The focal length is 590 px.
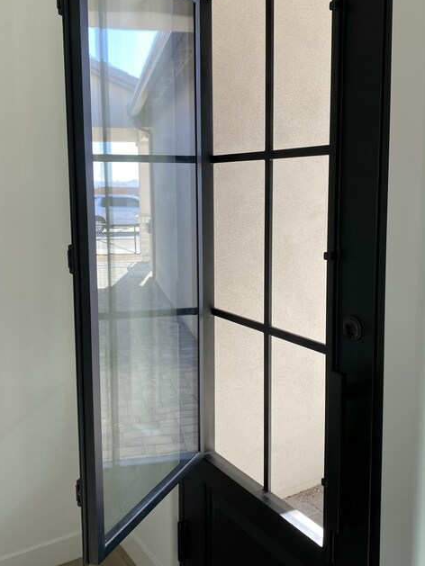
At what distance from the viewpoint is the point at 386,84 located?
1138 mm

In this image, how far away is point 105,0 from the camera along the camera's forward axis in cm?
141

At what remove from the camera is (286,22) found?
5.03ft

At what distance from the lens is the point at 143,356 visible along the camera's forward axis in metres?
1.73

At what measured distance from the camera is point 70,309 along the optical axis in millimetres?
2326

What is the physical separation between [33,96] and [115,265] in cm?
94

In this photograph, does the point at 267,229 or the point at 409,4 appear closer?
the point at 409,4

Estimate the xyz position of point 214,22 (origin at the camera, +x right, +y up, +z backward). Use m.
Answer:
(0.01, 0.77, -1.73)

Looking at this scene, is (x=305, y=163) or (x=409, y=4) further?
(x=305, y=163)

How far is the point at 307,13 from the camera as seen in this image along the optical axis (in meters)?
1.62

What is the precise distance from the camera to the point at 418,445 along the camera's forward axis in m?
1.15

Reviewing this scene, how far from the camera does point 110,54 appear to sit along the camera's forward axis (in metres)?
1.47

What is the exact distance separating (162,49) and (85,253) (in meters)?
0.69

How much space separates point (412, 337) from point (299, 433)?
2.77ft

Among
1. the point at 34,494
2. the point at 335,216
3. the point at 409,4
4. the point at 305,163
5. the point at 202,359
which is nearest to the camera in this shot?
the point at 409,4

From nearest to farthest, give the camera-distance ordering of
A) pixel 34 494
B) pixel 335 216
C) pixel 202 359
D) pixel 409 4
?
pixel 409 4 → pixel 335 216 → pixel 202 359 → pixel 34 494

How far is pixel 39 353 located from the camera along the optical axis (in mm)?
2287

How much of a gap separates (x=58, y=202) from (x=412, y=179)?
1500 mm

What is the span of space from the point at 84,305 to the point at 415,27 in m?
0.89

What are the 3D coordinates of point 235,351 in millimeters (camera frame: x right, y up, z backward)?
(70, -205, -1783)

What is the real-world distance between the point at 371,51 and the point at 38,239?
1.48m

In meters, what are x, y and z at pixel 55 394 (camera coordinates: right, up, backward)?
(-0.61, -0.43, -2.34)

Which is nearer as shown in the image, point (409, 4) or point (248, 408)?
point (409, 4)
